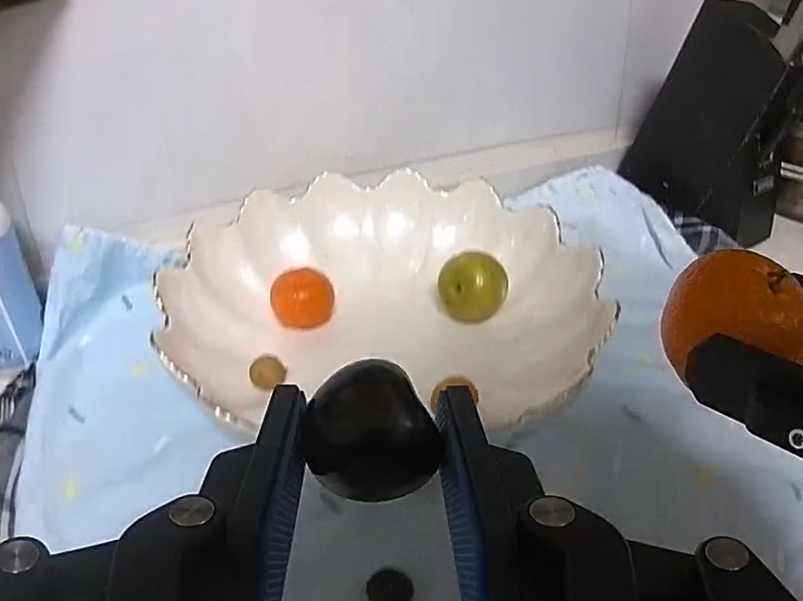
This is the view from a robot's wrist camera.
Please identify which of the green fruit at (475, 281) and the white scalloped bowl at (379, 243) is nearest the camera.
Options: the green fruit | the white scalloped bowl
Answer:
the green fruit
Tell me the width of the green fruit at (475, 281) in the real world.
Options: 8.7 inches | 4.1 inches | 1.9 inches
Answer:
1.9 inches
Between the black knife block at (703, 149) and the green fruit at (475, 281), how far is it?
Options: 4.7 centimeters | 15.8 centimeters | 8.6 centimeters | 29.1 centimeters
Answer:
29.1 centimeters
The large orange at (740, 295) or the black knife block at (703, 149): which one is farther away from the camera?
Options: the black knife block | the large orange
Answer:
the black knife block
